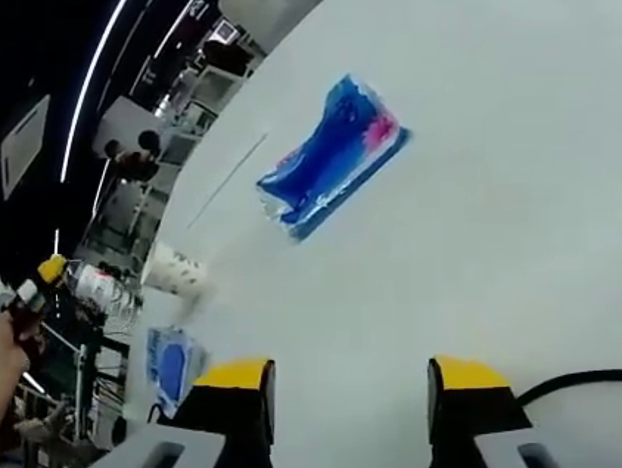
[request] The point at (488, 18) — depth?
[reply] It's 18.4 centimeters away.
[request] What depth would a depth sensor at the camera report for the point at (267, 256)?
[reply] I'd estimate 29.9 centimeters.
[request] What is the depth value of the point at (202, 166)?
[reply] That's 83.3 centimeters.
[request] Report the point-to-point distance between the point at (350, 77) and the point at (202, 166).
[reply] roughly 70.2 centimeters
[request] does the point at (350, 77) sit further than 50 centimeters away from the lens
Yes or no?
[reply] no
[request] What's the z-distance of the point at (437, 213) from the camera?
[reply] Maybe 16.3 centimeters.
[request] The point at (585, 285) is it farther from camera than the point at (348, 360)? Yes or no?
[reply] no
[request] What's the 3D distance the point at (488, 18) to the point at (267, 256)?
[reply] My estimate is 30.0 centimeters.
